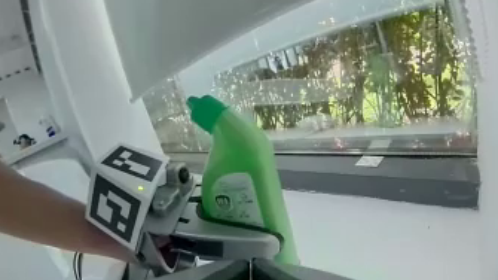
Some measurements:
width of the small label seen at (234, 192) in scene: 41 millimeters
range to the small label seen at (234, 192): 203 millimeters
